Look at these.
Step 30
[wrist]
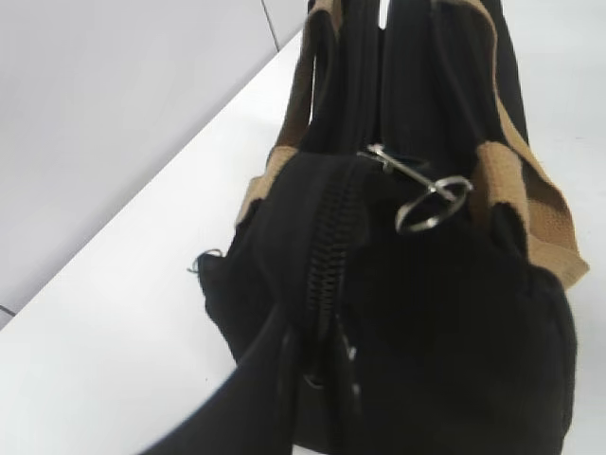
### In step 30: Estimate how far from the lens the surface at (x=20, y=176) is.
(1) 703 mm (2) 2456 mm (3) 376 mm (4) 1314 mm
3

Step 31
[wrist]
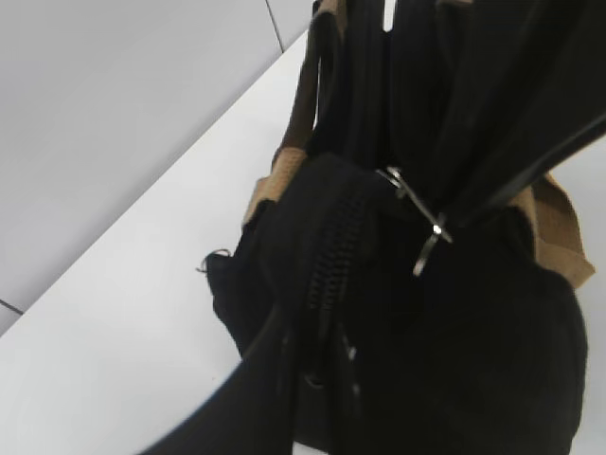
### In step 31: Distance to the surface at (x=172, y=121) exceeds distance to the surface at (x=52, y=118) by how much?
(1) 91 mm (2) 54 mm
1

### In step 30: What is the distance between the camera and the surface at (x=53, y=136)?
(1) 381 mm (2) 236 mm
1

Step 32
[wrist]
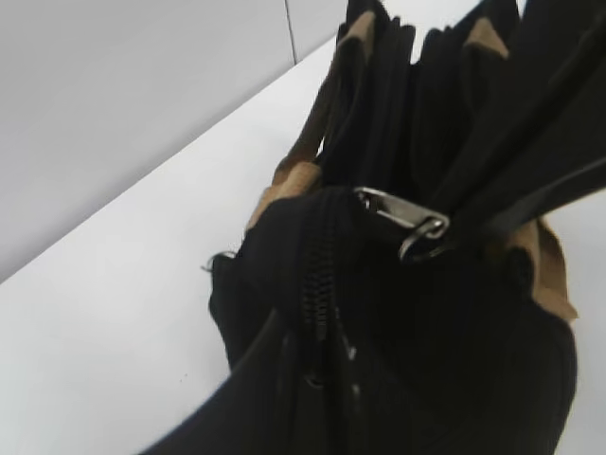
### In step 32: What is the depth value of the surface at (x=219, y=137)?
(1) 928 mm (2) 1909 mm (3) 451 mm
3

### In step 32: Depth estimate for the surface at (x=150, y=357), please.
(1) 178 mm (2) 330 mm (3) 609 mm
2

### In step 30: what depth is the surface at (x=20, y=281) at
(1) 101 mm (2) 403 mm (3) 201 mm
2

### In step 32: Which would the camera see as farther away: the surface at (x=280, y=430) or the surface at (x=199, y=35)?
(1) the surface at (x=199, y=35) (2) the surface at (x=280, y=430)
1

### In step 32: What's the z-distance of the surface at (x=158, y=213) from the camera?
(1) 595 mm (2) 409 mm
2

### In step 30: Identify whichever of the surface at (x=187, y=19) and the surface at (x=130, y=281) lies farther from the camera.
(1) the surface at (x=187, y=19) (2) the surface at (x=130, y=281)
1

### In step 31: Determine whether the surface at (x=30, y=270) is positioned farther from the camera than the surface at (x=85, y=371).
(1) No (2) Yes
2

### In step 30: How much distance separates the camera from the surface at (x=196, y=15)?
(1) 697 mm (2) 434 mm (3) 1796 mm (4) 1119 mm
2

